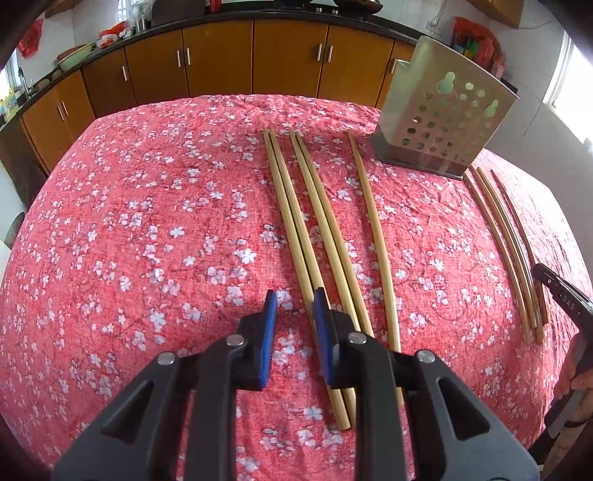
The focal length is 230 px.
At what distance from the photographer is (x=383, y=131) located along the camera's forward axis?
0.689 feet

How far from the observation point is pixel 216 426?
0.132 feet

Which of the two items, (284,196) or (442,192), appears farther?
(442,192)

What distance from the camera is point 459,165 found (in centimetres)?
21.3

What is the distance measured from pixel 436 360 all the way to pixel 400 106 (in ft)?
0.681

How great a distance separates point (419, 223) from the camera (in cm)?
17.9

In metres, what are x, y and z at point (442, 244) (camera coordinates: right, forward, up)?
(0.129, 0.170, -0.002)

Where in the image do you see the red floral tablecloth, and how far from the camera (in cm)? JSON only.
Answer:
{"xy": [148, 229], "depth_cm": 14.9}

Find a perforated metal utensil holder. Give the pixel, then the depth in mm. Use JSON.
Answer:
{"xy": [445, 122], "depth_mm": 166}

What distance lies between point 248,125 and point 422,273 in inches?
9.08

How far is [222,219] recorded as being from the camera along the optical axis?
0.525 feet

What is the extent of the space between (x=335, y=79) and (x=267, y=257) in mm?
1322

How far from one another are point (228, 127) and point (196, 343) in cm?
21.9

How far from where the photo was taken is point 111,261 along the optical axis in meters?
0.131

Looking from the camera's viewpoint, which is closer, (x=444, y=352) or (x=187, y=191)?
(x=444, y=352)

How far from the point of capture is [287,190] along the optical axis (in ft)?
0.574

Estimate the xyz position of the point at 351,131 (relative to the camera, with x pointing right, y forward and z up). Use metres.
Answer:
(0.067, 0.244, 0.131)

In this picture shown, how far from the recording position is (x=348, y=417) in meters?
0.098

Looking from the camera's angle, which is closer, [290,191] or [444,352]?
[444,352]
